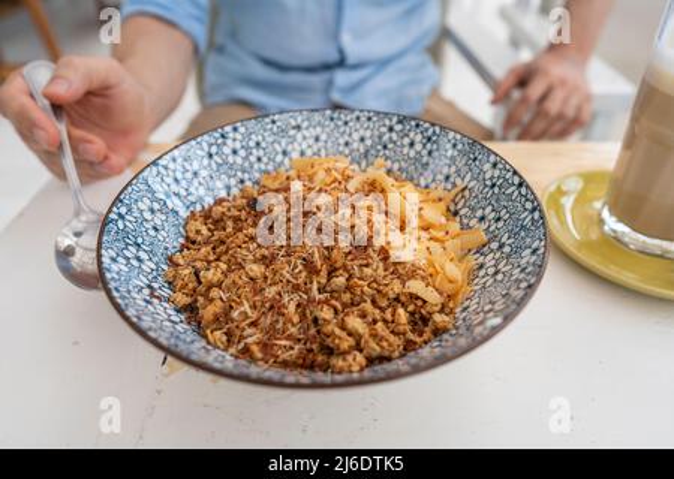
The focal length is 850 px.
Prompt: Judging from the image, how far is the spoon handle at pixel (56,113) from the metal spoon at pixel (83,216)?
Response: Best guess: 6 centimetres.

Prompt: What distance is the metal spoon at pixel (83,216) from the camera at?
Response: Close to 48 centimetres.

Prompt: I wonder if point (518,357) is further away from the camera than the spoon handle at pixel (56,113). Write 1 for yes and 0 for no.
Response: 0

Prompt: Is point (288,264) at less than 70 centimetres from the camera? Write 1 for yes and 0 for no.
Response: 1

